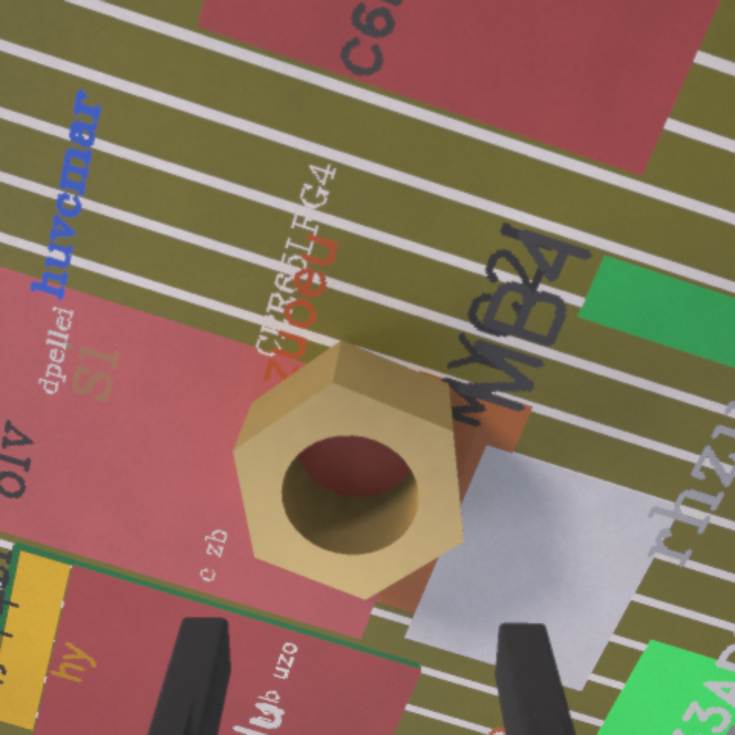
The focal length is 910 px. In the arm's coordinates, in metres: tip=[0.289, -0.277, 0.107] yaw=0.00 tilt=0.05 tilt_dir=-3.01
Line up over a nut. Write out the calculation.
Nut: at (328, 519)
Where the gripper would land: (378, 451)
Offset right in the image ≈ -0.009 m
Offset up in the image ≈ -0.009 m
Image right, in the arm's axes = (cos(yaw), sin(yaw)) = (cos(0.00), sin(0.00)) = (1.000, 0.000)
Image up, in the arm's axes = (-sin(yaw), cos(yaw)) = (0.000, 1.000)
Move = offset right × image right + offset up × image up = -0.009 × (1.000, 0.000) + (-0.009) × (0.000, 1.000) = (-0.009, -0.009) m
Goal = tip + move = (0.289, -0.277) + (-0.009, -0.009) = (0.280, -0.286) m
Distance to move = √((-0.009)² + (-0.009)²) = 0.013 m
Lined up before moving (within 0.02 m)? 0.013 < 0.02, so yes
